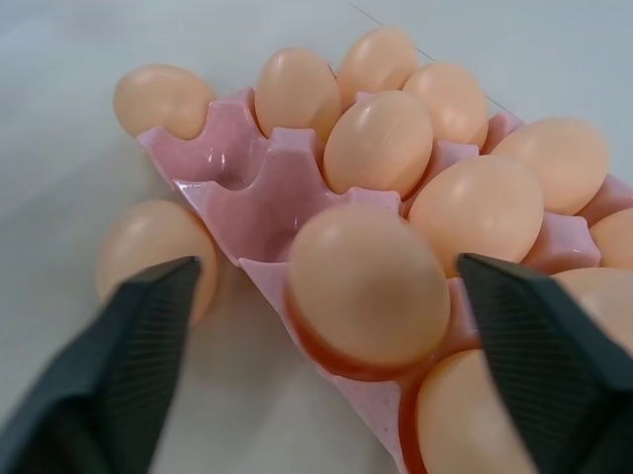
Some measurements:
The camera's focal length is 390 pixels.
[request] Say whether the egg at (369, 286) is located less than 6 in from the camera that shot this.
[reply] yes
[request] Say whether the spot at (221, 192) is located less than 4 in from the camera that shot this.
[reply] no
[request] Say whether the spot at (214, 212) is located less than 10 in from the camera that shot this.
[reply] yes
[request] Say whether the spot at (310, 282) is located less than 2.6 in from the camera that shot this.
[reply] no
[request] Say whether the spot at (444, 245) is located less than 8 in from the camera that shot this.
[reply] yes
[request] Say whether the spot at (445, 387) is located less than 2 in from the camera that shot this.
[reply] no
